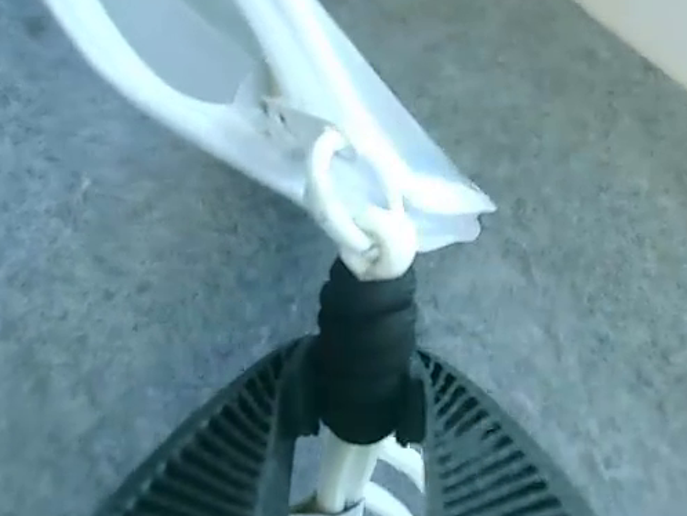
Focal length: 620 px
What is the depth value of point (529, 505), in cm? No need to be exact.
Close to 8 cm.
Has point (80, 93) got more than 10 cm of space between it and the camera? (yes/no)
yes
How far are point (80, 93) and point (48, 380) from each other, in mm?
I get 143 mm.
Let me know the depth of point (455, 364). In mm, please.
The camera is 253 mm from point (455, 364).
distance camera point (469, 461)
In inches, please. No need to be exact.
Approximately 4 in.
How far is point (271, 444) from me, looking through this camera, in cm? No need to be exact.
Its depth is about 10 cm.
